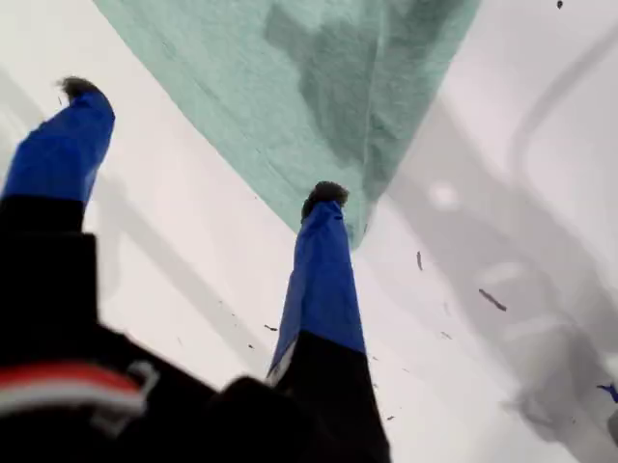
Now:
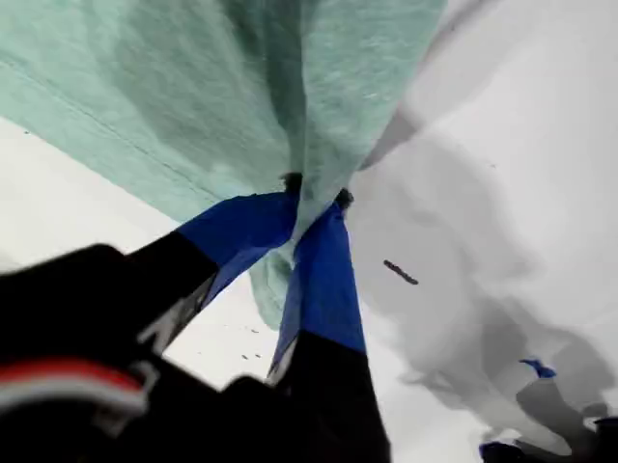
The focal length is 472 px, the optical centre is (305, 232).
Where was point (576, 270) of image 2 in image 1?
out of view
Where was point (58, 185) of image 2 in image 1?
[263, 230]
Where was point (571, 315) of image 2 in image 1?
out of view
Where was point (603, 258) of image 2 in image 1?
out of view
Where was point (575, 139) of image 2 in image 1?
out of view
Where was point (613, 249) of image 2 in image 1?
out of view
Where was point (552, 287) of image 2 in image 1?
out of view
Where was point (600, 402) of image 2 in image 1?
out of view
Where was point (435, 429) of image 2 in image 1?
out of view
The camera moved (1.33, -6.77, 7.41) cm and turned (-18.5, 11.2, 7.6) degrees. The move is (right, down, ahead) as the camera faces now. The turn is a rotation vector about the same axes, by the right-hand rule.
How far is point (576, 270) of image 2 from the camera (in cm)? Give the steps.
In image 1: out of view, so can't triangulate
Estimated depth ≈ 15.8 cm
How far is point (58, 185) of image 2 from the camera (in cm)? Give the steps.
In image 1: (263, 230)
Lens distortion: small
Without the rotation = (263, 230) rotated by (18.5, -11.2, -7.6) degrees = (151, 81)
Disparity in y = 81 - 185 = -104 px
Pixels from centre = 81 - 232 = -151 px
Depth = (focal length · move down - pixels from centre · move ahead) / disparity = (472 · (-6.77) - (-151) · 7.41) / (-104) = (-3195.44 - (-1118.91)) / (-104) = -2076.53 / (-104) = 20.0 cm
